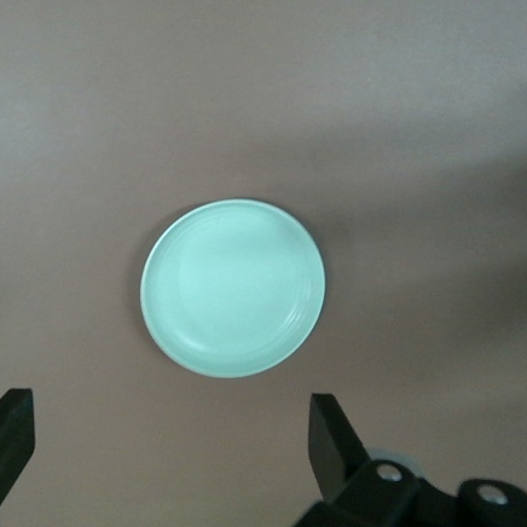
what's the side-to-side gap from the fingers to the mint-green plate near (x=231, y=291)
Looks like 1.7in right.
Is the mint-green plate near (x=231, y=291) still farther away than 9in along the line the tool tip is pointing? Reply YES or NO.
YES
